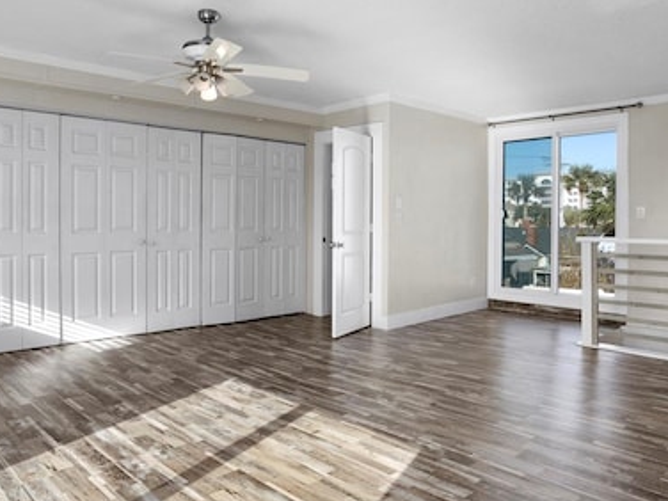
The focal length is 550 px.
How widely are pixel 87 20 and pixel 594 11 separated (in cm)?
339

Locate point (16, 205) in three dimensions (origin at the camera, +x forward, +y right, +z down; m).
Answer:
(4.71, -2.76, -0.40)

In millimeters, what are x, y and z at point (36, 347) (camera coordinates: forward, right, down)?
(4894, -2667, 863)

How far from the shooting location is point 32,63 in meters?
4.47

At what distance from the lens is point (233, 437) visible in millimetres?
3004

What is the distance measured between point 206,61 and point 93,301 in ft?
9.13

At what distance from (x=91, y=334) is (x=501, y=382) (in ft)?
12.1

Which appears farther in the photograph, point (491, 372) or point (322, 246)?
point (322, 246)

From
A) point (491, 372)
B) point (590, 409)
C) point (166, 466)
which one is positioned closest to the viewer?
point (166, 466)

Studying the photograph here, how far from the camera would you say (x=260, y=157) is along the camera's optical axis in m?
6.37

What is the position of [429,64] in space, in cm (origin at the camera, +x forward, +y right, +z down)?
(484, 83, -164)

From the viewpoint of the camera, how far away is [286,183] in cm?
665

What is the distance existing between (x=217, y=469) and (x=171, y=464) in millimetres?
238

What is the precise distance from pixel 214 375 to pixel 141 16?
2603 millimetres

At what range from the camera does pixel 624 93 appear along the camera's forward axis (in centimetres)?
590

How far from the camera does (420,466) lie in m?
2.68

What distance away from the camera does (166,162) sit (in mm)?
5604

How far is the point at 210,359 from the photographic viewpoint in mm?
4641

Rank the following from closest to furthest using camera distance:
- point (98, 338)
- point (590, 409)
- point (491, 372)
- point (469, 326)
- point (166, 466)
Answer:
point (166, 466) → point (590, 409) → point (491, 372) → point (98, 338) → point (469, 326)

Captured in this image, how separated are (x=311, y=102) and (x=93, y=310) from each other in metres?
3.21

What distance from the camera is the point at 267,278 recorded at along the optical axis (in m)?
6.53

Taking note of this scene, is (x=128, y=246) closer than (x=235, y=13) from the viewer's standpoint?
No

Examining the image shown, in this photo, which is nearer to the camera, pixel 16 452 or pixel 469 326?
pixel 16 452
